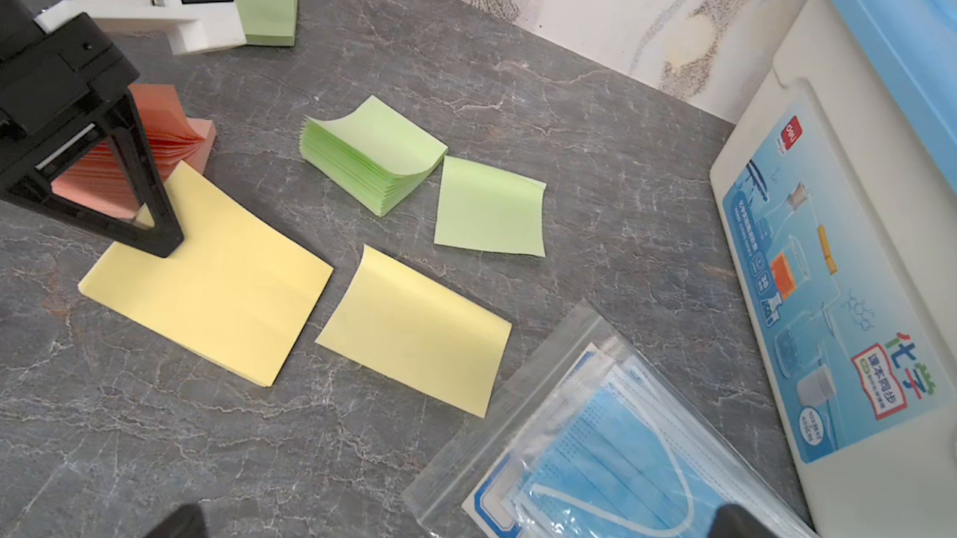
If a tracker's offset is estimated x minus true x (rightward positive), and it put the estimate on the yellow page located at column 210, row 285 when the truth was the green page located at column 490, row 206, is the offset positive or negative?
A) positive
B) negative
B
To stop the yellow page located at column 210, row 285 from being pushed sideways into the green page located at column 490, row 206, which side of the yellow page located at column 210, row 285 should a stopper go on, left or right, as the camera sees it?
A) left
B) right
B
